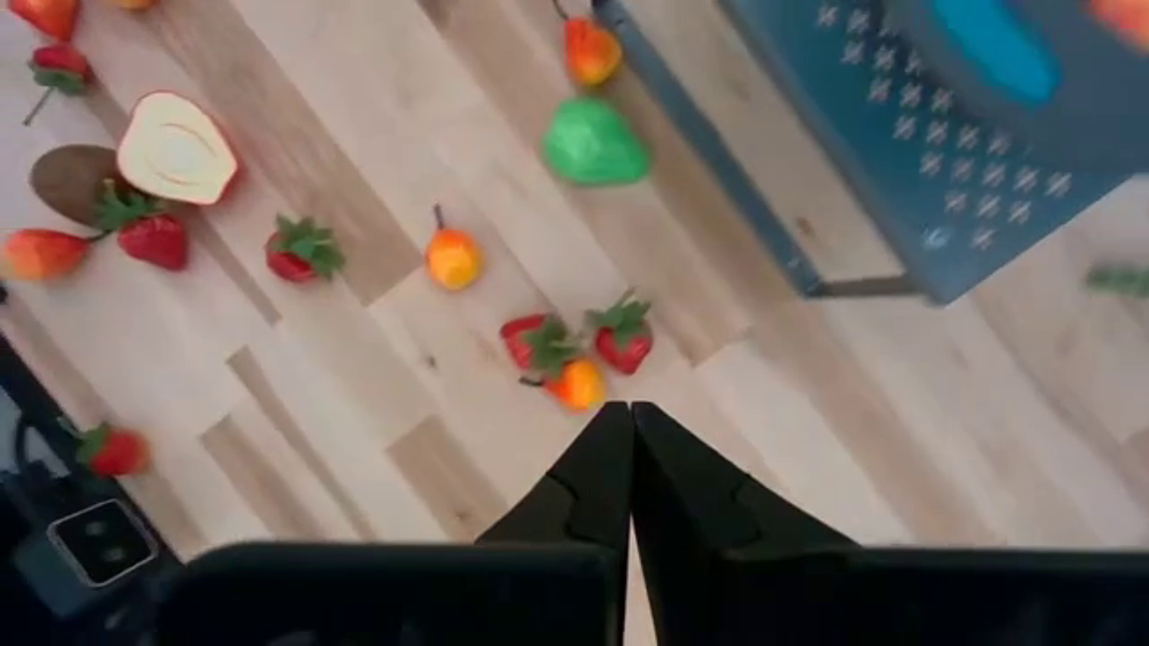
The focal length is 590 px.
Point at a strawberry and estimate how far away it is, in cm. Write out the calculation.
Pixel: (306, 257)
Opposite edges: (266, 246), (344, 256)
Size in the image = √((344 - 266)² + (256 - 246)²) = 79 px
Real size ≈ 4.2 cm
Distance = focal length × real size / size in the image = 590 × 4.2 / 79 = 31.4 cm
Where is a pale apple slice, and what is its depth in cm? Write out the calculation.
Pixel: (176, 162)
Opposite edges: (163, 197), (198, 107)
Size in the image = √((198 - 163)² + (197 - 107)²) = 97 px
Real size ≈ 5.4 cm
Distance = focal length × real size / size in the image = 590 × 5.4 / 97 = 32.8 cm
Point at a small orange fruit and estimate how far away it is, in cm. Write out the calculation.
Pixel: (453, 257)
Opposite edges: (429, 270), (465, 233)
Size in the image = √((465 - 429)² + (270 - 233)²) = 52 px
Real size ≈ 2.9 cm
Distance = focal length × real size / size in the image = 590 × 2.9 / 52 = 32.9 cm
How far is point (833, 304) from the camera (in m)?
0.34
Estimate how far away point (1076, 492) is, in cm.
34.4
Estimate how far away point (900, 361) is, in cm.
34.3
